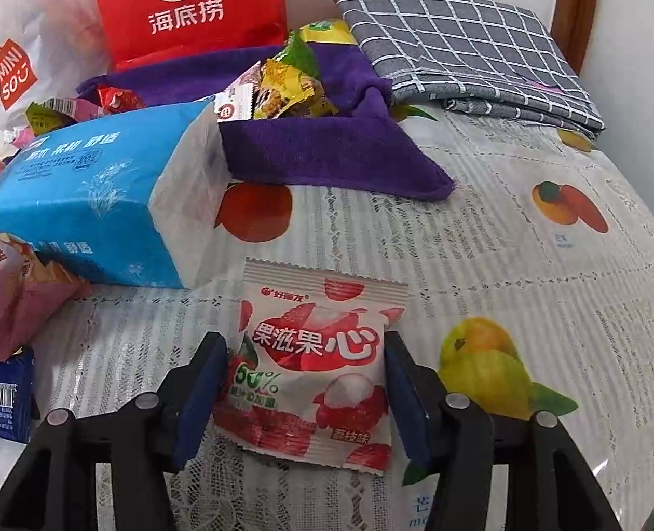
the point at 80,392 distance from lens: 0.104 metres.
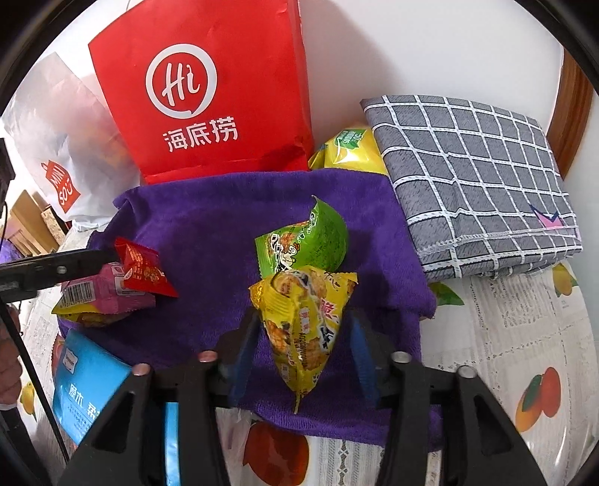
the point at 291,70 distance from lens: 0.153 metres.
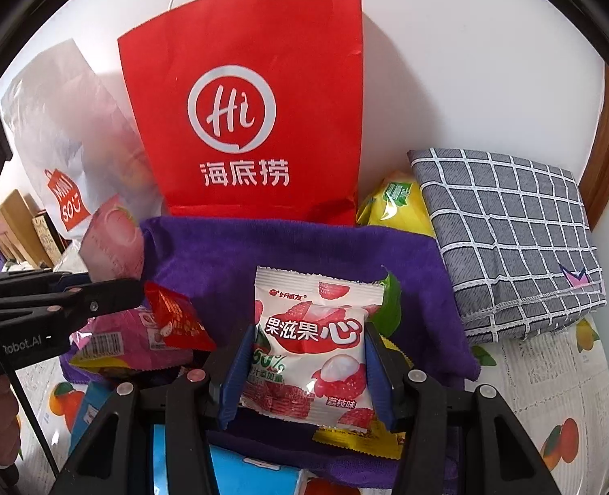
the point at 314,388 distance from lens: 0.091 metres.
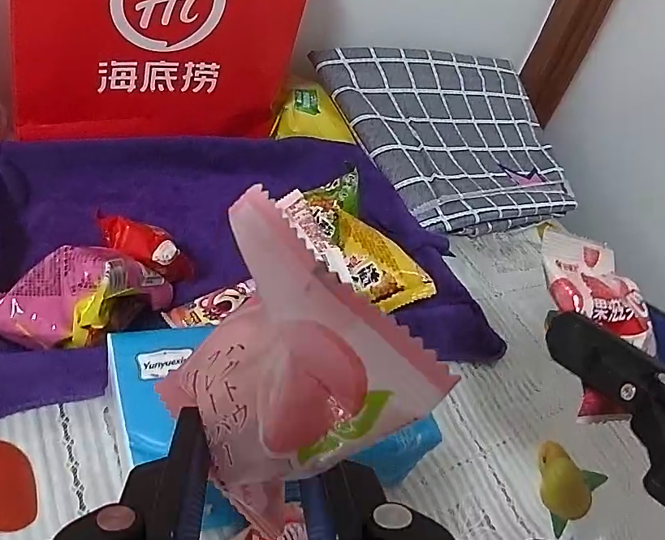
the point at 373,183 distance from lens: 0.448 metres.
